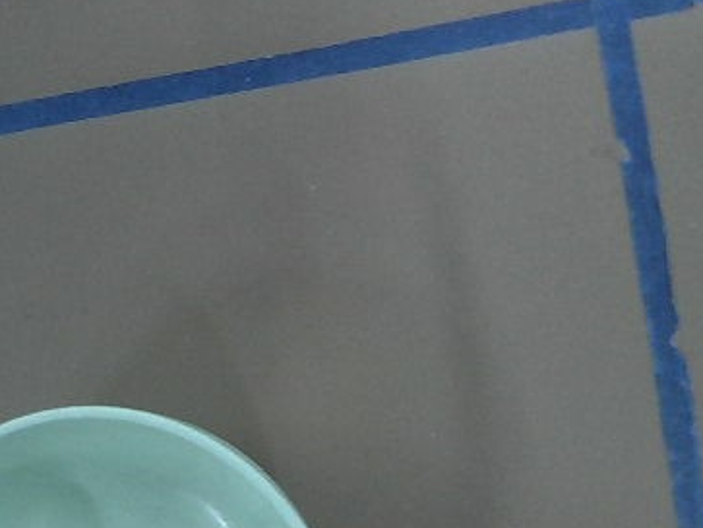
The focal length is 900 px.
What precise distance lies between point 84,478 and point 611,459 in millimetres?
163

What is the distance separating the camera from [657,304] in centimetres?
28.6

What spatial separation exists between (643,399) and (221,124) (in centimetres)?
15.6

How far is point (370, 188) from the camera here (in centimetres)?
28.8

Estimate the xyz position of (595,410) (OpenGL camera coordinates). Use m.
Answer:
(0.074, -0.045, -0.287)

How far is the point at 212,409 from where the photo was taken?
0.29 m

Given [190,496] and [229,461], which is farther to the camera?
[190,496]

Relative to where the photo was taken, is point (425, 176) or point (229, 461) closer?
point (229, 461)

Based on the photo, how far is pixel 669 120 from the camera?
284 millimetres

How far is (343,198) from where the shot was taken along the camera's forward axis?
0.29m

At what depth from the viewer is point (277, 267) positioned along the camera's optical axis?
11.40 inches

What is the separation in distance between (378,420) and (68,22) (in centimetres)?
16.6

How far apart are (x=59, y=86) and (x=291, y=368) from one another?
0.12 m

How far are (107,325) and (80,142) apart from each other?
62mm

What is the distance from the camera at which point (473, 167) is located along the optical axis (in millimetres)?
287

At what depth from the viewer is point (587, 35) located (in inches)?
11.20

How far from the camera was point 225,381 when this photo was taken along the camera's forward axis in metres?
0.29

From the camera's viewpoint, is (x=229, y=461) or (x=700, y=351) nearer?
(x=229, y=461)

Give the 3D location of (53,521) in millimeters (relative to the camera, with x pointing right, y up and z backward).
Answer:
(-95, -82, -281)

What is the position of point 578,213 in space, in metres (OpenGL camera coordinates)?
(0.069, 0.016, -0.286)

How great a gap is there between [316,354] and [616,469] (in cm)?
9.7
